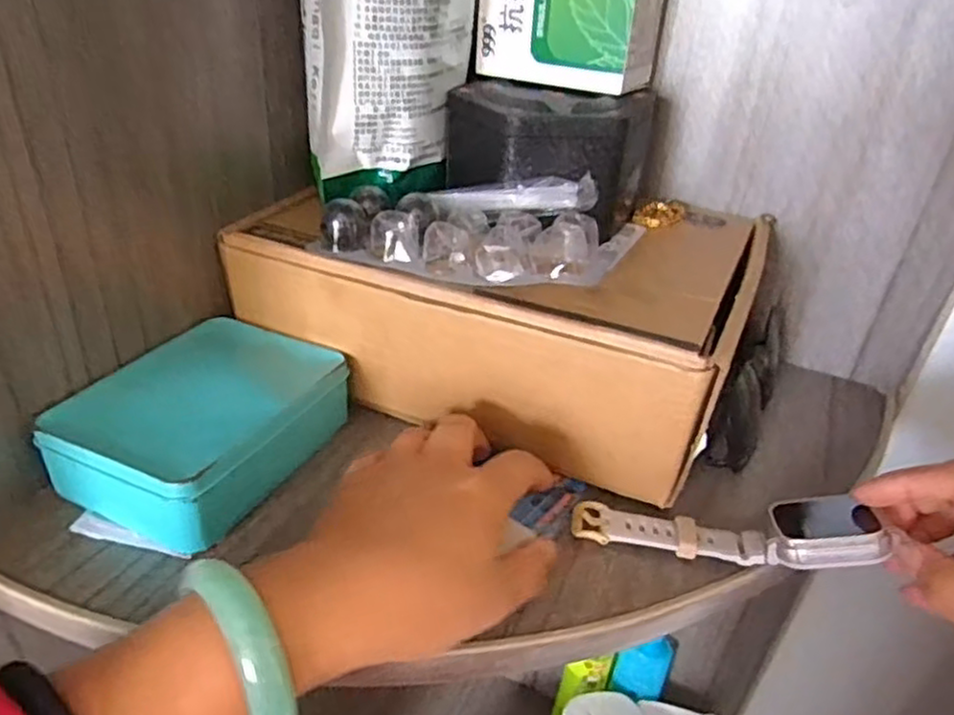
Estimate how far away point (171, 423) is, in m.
0.324
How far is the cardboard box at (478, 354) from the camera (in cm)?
41.7
